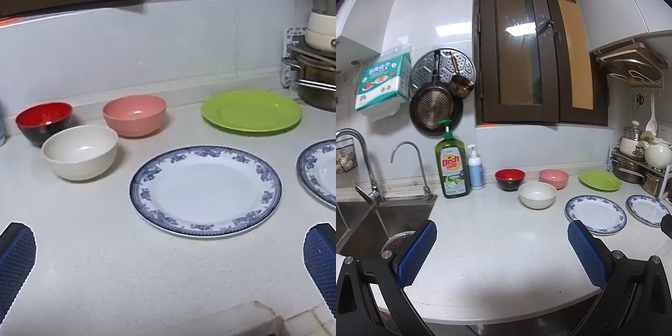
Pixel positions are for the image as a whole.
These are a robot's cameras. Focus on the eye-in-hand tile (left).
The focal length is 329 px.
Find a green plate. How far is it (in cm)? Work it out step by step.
Pixel: (251, 110)
Opposite edges: (200, 112), (302, 112)
Size in the image = 302 - 200 = 102 px
Physical size: about 21.9 cm
Depth = focal length * physical size / size in the image = 329 * 21.9 / 102 = 70.6 cm
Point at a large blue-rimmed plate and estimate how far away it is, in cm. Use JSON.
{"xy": [206, 190], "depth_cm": 47.4}
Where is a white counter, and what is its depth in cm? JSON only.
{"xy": [112, 272], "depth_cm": 34.4}
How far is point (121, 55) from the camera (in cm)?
70.9
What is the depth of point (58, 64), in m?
0.676
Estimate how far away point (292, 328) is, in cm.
25.8
